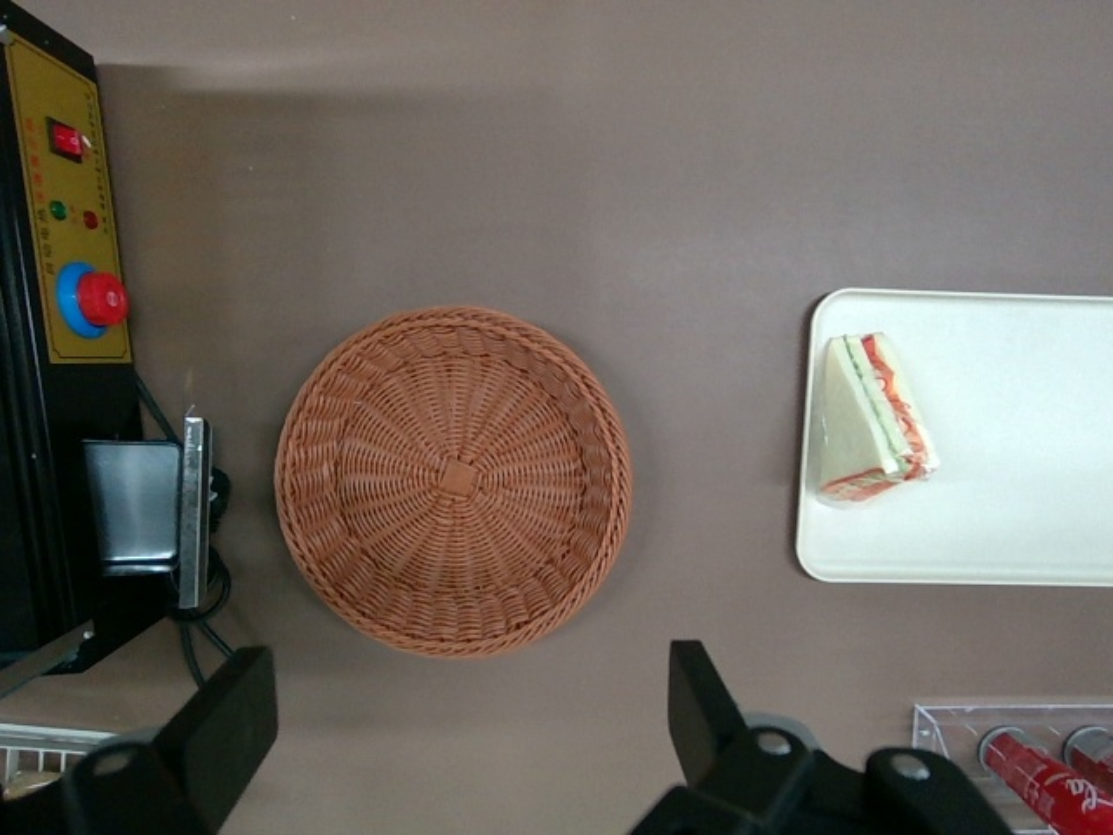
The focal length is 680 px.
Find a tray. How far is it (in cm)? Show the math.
Location: (1011, 373)
Edge pixels: (954, 581), (959, 293)
Size in the image = √((959 - 954)² + (581 - 293)²) = 288 px
Physical size ≈ 26.7 cm
Distance = focal length · physical size / size in the image = 680 · 26.7 / 288 = 63.0 cm
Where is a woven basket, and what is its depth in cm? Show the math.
Location: (454, 465)
Edge pixels: (275, 481), (630, 481)
Size in the image = 630 - 275 = 355 px
Physical size ≈ 29.0 cm
Distance = focal length · physical size / size in the image = 680 · 29.0 / 355 = 55.5 cm
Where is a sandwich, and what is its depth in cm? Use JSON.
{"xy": [875, 447], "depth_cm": 51.9}
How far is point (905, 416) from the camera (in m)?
0.53
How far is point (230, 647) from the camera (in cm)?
62.2
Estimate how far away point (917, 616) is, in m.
0.63
